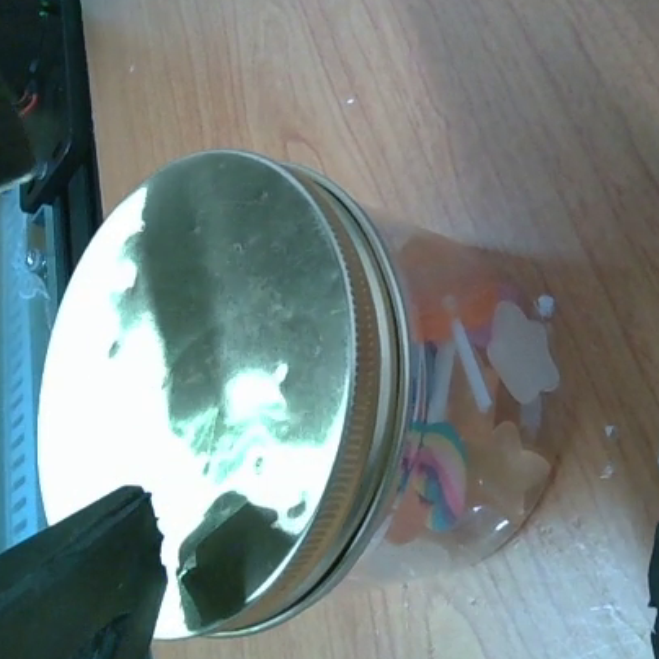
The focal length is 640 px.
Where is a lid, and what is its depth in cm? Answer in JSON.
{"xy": [224, 361], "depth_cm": 9.8}
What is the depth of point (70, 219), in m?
0.332
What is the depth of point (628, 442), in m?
0.127
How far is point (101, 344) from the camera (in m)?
0.116
